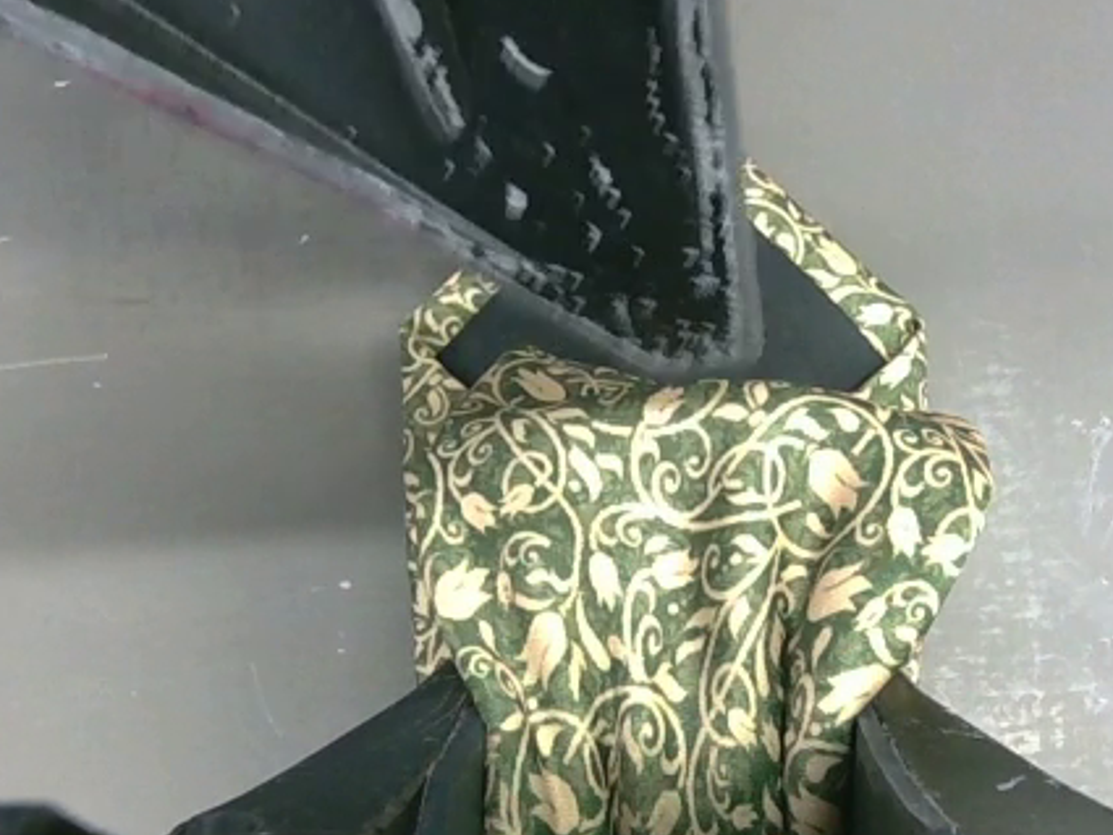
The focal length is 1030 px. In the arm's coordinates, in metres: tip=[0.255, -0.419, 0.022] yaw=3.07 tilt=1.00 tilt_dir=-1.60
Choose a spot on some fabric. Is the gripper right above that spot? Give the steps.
Fabric: at (671, 582)
Spot straight below the gripper: (672, 635)
Gap right in the picture: about 0.004 m
Gap up in the picture: about 0.005 m
Picture right, in the arm's axes = (cos(yaw), sin(yaw)) = (cos(3.07), sin(3.07)) = (-0.997, 0.072)
Picture up, in the arm's axes = (-sin(yaw), cos(yaw)) = (-0.072, -0.997)
Move = gap right * picture right + gap up * picture up = 0.004 * (-0.997, 0.072) + 0.005 * (-0.072, -0.997) = (-0.004, -0.005) m
Target = tip + move = (0.255, -0.419) + (-0.004, -0.005) = (0.251, -0.424) m
Length of the move = sqrt((-0.004)^2 + (-0.005)^2) = 0.006 m
Lined up (within 0.02 m)? 0.006 < 0.02, so yes
